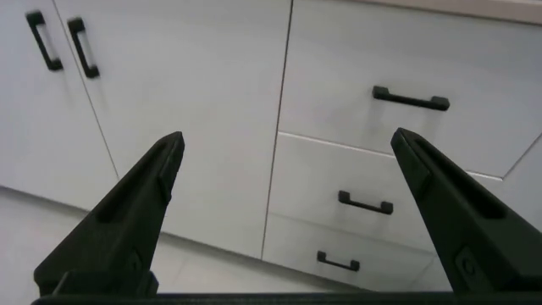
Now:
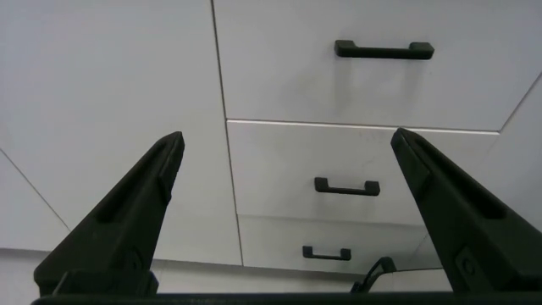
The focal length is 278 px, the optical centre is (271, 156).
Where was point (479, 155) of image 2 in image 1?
hidden
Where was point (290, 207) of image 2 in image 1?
[314, 213]
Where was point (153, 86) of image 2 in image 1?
[229, 98]
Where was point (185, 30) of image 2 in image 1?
[263, 62]
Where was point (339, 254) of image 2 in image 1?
[349, 264]
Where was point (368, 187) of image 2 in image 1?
[384, 207]
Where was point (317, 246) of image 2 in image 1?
[330, 253]
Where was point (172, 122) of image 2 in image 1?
[235, 127]
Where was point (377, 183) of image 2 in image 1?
[391, 204]
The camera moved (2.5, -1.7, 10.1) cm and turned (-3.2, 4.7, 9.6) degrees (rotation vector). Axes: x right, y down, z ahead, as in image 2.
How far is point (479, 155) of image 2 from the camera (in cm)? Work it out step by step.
Match in image 1: hidden, so can't triangulate
Depth ≈ 40.8 cm
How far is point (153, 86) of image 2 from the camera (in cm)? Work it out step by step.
Match in image 1: (229, 98)
Lens distortion: small
Corrected for the turn = (229, 98) rotated by (3.2, -4.7, -9.6) degrees = (194, 91)
Parallax in x = 194 − 153 = 41 px
Pixels from centre = 194 − 271 = -77 px
Depth = (focal length × move right − pixels from centre × move ahead) / parallax = (278 × 2.5 − (-77) × 10.1) / 41 = (695 − (-777.7)) / 41 = 1472.7 / 41 = 35.9 cm
